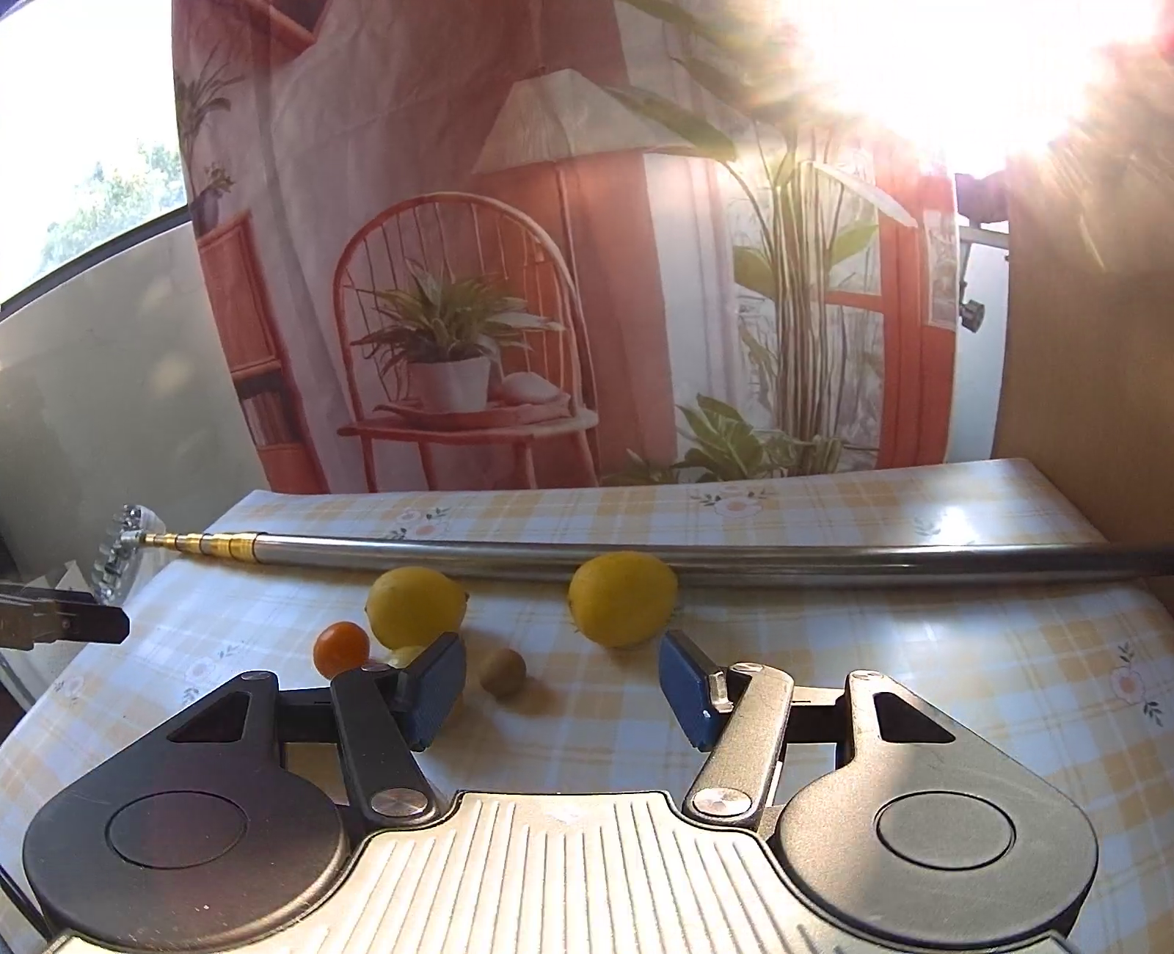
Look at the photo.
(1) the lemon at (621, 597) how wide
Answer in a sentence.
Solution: The lemon at (621, 597) is approximately 6.0 centimetres in width.
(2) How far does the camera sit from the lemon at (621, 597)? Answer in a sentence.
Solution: In camera coordinates, the lemon at (621, 597) has a depth of 29.5 centimetres.
